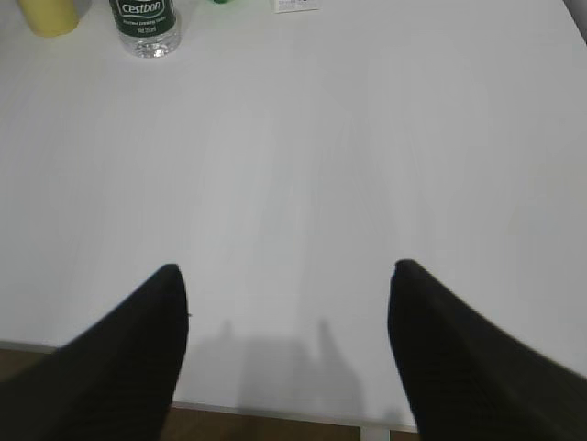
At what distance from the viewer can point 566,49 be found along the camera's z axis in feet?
1.450

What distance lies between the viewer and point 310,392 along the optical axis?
25.5cm

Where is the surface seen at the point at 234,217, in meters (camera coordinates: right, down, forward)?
(-0.044, 0.010, 0.323)

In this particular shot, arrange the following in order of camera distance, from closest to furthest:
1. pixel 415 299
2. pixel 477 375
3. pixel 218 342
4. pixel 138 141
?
pixel 477 375
pixel 415 299
pixel 218 342
pixel 138 141

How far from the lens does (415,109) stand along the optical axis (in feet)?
1.279

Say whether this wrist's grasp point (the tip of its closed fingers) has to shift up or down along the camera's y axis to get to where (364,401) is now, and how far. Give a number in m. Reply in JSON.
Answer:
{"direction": "down", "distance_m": 0.084}

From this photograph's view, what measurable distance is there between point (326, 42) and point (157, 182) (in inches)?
8.72

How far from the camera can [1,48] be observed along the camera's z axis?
431 millimetres

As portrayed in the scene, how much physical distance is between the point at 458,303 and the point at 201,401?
0.199 metres

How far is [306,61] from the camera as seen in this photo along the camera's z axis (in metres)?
0.428

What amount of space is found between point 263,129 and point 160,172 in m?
0.090

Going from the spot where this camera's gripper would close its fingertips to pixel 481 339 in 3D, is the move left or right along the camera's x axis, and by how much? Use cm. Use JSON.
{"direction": "right", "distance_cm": 3.5}

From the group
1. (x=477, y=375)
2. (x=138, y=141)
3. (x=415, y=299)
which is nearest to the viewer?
(x=477, y=375)

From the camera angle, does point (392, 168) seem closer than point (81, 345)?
No

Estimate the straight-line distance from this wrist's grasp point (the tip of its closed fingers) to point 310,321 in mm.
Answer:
165

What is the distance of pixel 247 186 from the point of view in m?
0.339

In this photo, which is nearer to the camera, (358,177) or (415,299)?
(415,299)

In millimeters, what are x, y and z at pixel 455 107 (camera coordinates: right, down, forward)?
(139, -84, 393)

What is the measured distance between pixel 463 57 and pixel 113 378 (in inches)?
17.29

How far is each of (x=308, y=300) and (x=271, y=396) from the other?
6.1 cm

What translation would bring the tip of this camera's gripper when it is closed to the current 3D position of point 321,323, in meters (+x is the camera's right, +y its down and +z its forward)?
(0.017, 0.049, 0.157)

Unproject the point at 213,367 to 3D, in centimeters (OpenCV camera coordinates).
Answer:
(-4.8, 9.4, 26.2)

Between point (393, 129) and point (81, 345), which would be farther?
point (393, 129)

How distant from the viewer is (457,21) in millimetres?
467

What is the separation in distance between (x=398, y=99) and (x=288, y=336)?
233mm

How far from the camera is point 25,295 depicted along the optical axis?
0.286m

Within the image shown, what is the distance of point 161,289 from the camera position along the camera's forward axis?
101 mm
